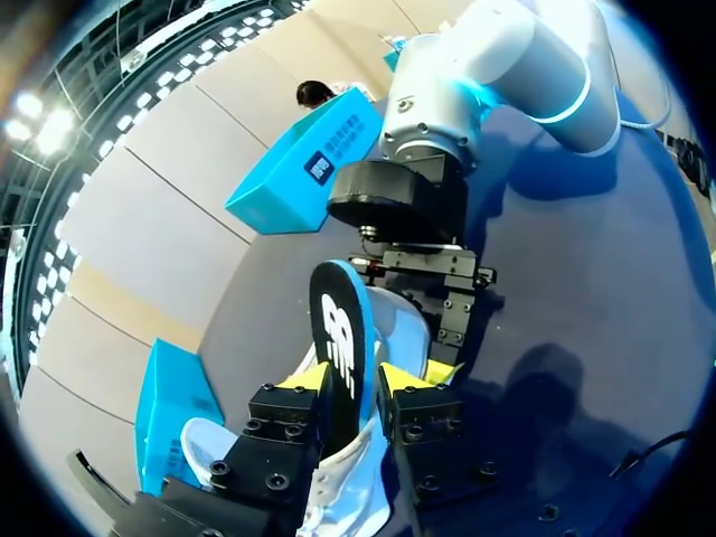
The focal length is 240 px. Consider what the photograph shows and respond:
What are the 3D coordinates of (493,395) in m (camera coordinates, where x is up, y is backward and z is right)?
(-0.097, -0.148, 0.110)

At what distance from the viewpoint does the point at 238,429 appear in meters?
0.298

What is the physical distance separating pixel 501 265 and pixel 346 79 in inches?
105.74

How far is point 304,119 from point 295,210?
0.427 m

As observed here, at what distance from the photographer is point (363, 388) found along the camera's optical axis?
0.101 meters

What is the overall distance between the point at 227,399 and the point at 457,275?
44.4 cm

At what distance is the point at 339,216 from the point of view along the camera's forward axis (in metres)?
0.150

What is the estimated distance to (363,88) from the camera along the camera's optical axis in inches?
60.93

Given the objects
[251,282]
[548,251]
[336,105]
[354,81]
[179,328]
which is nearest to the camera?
[548,251]

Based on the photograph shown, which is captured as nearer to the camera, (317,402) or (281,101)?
(317,402)

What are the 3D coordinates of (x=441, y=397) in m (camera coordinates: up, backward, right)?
(-0.047, -0.076, 0.032)

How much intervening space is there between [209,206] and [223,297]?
4.275 ft

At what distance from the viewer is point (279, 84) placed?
168.2 cm

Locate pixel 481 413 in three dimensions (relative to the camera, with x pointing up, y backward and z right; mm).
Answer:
(-112, -146, 100)

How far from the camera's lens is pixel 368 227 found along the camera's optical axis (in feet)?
0.492

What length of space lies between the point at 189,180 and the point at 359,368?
190.4 cm

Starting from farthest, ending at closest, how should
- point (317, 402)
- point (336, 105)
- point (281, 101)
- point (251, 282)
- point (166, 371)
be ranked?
1. point (281, 101)
2. point (251, 282)
3. point (336, 105)
4. point (166, 371)
5. point (317, 402)

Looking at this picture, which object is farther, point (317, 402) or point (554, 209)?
point (554, 209)

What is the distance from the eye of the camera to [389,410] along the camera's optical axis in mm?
81

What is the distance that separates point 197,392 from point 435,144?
0.556 m

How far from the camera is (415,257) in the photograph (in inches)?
6.58

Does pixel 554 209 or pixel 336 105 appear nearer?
pixel 554 209

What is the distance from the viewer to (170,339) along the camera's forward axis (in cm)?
134.8
